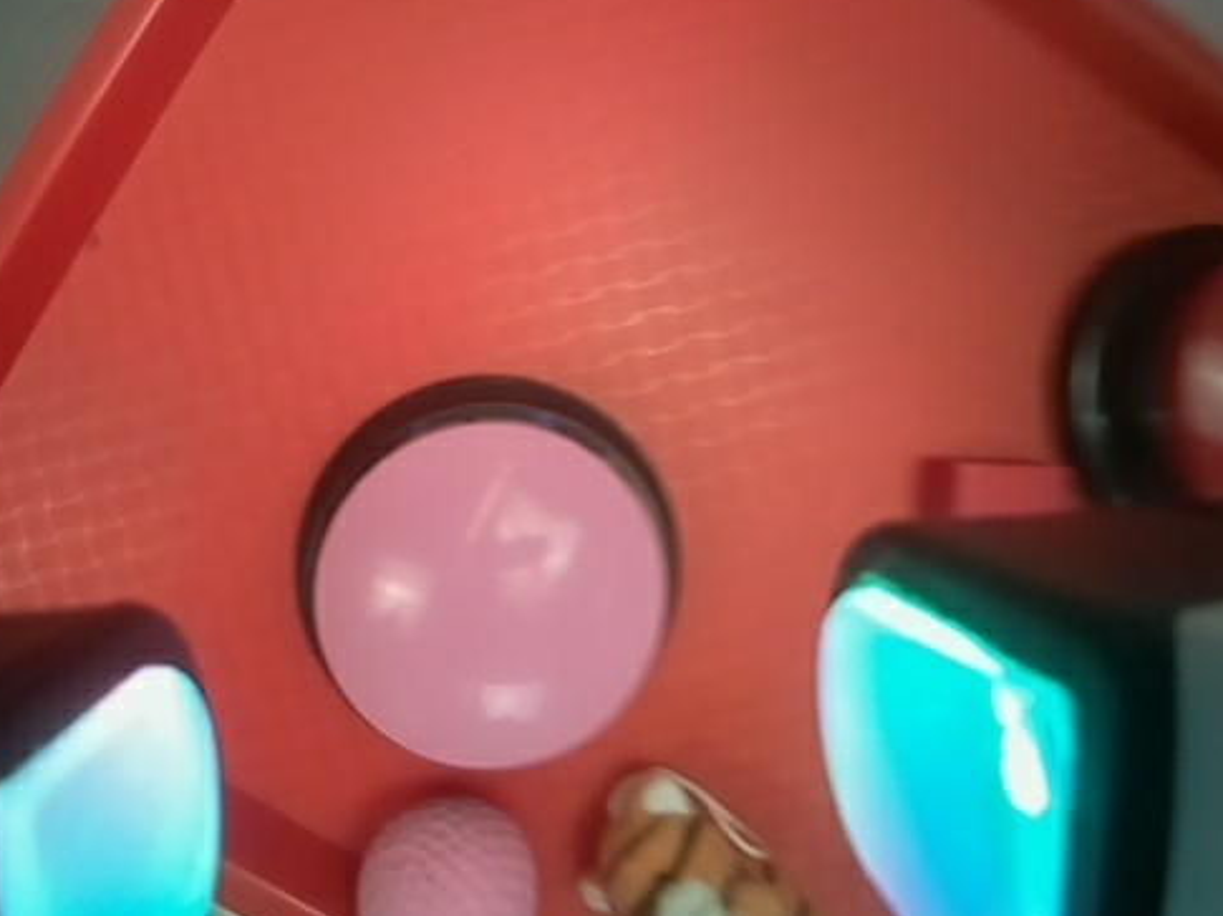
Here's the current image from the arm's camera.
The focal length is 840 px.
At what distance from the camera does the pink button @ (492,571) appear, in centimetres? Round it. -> 16 centimetres.
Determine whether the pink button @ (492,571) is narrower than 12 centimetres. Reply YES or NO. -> YES
